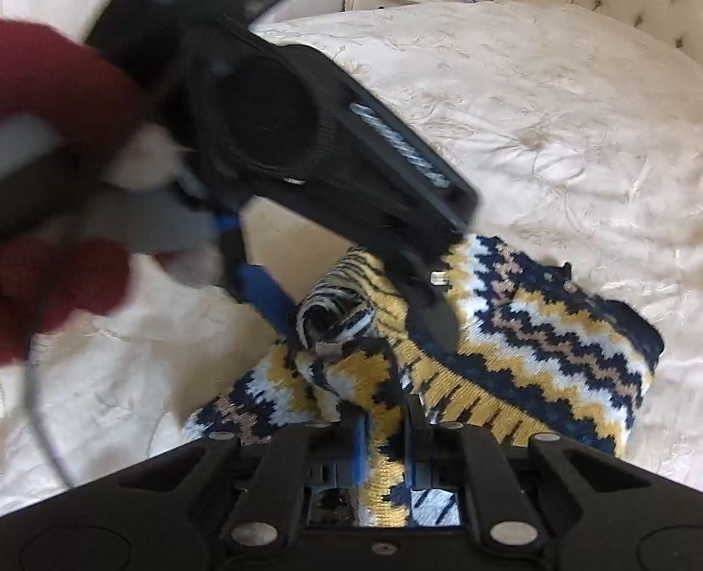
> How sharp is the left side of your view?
blurry, especially the hand and the device it holds
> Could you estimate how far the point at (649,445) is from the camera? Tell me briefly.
The point at (649,445) is at a depth of 9.7 inches.
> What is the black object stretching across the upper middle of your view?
another black gripper
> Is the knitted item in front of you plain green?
No, it has a zigzag pattern in yellow, navy, white and brown.
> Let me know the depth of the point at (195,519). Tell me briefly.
The scene depth at the point at (195,519) is 2.4 inches.
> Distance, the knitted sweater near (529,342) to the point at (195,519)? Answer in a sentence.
Measured point to point, the knitted sweater near (529,342) and the point at (195,519) are 9.1 inches apart.
